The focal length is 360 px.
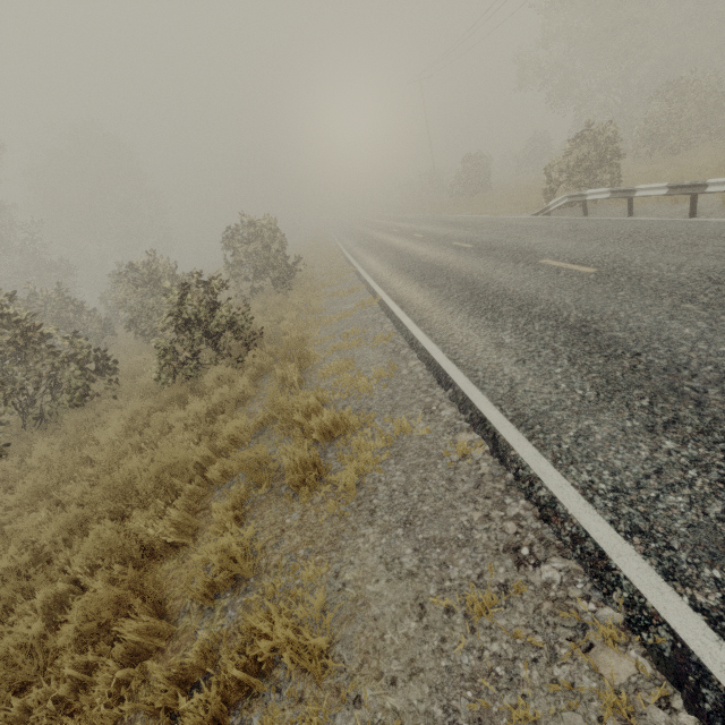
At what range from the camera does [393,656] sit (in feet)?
8.34

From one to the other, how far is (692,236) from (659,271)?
2249mm

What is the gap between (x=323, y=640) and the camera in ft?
7.31

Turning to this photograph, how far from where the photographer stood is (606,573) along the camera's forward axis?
2520 millimetres

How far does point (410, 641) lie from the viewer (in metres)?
2.59

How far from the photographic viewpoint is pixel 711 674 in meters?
1.92

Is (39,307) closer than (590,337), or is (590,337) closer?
(590,337)

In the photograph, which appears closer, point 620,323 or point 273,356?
point 620,323

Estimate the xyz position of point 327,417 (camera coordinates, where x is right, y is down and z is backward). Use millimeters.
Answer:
(-487, 774, -5109)

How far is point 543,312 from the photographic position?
620 cm

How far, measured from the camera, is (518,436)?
387cm

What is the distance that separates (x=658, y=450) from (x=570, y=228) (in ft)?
32.5

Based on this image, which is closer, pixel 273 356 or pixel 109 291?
pixel 273 356

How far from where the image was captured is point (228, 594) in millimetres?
3398

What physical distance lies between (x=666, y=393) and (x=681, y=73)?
1190 inches

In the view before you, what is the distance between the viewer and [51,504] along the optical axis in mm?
5762

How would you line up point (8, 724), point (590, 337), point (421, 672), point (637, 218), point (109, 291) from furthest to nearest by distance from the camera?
point (109, 291), point (637, 218), point (590, 337), point (8, 724), point (421, 672)

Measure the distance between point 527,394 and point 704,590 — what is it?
2417 mm

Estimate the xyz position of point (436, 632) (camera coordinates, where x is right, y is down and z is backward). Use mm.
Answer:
(531, 1935, -2596)

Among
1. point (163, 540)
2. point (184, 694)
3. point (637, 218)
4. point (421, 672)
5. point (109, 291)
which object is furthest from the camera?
point (109, 291)
